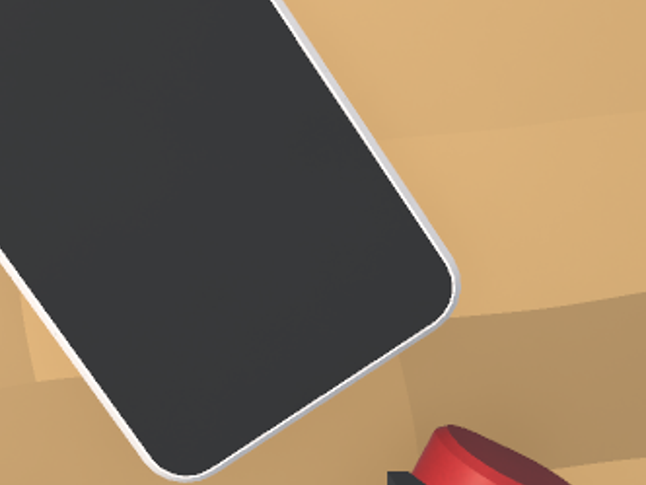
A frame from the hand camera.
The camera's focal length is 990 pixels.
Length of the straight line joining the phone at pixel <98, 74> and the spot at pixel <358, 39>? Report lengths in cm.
5.0 centimetres
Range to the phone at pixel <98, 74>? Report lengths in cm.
17.2 centimetres
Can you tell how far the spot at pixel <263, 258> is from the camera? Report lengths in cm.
18.3 centimetres
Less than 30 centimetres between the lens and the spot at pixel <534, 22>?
yes
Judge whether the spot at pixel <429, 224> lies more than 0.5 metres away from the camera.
no
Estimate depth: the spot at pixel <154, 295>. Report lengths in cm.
18.2 centimetres
